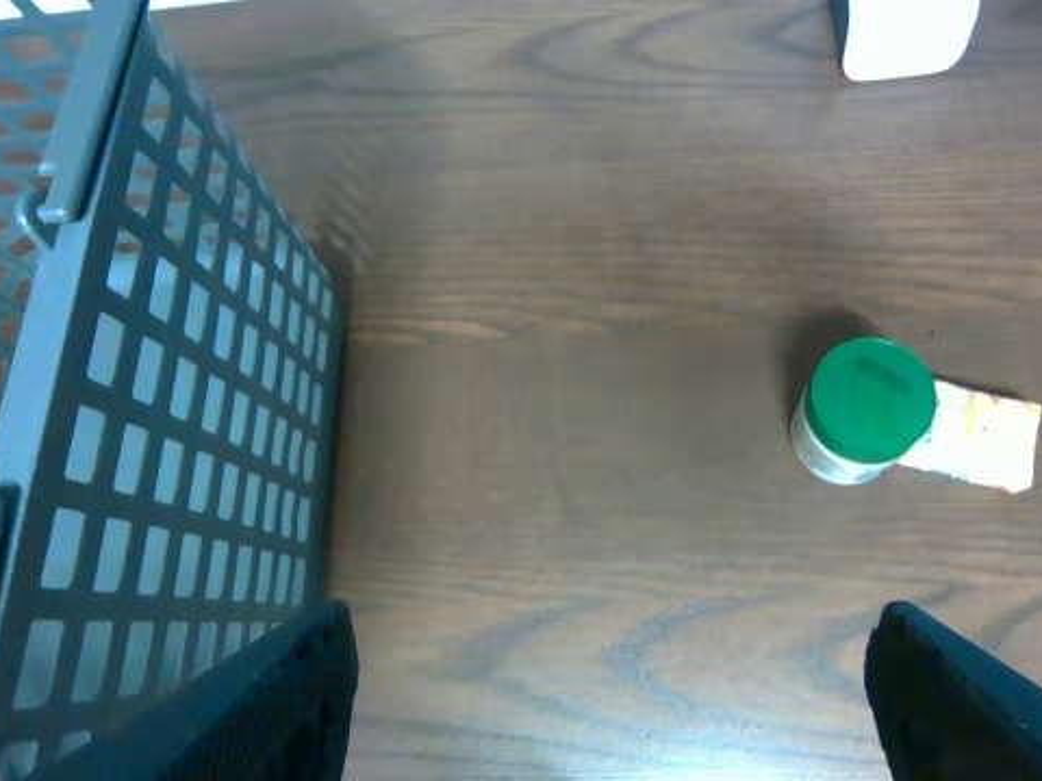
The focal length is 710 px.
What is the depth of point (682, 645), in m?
0.424
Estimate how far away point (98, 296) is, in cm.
24.3
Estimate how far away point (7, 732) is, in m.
0.197
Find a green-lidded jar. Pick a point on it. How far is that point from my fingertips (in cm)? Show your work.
Where the fingertips would meet: pixel (599, 640), depth ≈ 9.5 cm
Green-lidded jar: pixel (865, 415), depth ≈ 36.7 cm
Forward = object depth - fingertip depth = 36.7 - 9.5 = 27.2 cm
Right of the fingertips ≈ 13.6 cm
Down from the fingertips ≈ -2.1 cm
Total distance = sqrt(forward^2 + right^2 + down^2) = sqrt(27.2^2 + 13.6^2 + (-2.1)^2) = 30.5 cm
